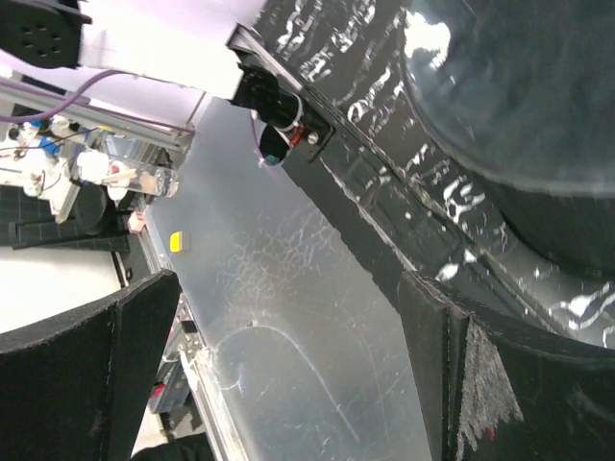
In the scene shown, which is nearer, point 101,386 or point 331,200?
point 101,386

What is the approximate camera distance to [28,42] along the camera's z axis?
38.3 centimetres

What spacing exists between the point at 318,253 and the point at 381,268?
0.372 feet

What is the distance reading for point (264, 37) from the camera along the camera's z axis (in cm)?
74.1

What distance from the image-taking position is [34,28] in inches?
14.72

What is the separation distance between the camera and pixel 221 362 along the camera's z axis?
715mm

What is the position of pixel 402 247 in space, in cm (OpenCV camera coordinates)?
(12.1, 1.7, 48.8)

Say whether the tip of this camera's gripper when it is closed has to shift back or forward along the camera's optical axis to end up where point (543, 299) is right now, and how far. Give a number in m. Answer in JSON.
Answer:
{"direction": "forward", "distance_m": 0.226}

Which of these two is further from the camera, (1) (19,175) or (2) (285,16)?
(1) (19,175)

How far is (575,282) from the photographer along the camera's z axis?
0.360 metres

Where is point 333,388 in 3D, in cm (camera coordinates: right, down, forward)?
(3.6, 21.8, 53.2)

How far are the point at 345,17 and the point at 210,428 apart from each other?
0.763 metres

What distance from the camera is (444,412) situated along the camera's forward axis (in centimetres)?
10.3

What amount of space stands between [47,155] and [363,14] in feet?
3.851

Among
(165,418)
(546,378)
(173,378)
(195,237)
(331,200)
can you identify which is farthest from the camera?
(165,418)

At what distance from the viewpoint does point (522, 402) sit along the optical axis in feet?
0.222

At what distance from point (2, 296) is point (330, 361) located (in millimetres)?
2372

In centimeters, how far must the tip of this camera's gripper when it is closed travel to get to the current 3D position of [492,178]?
9.7

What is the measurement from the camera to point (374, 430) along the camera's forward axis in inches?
18.98

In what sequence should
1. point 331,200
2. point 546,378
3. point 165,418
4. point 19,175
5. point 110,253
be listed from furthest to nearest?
1. point 110,253
2. point 165,418
3. point 19,175
4. point 331,200
5. point 546,378

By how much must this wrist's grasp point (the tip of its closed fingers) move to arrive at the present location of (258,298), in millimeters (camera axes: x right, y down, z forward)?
(-80, 96, 518)

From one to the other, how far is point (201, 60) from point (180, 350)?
57.1 cm

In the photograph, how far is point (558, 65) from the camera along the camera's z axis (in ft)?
0.489

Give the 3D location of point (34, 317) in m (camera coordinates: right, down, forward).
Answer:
(-1.591, 0.484, 2.169)

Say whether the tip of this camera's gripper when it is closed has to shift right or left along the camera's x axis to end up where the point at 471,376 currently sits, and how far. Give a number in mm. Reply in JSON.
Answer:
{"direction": "right", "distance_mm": 46}

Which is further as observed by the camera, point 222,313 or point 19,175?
point 19,175

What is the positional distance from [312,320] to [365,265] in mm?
125
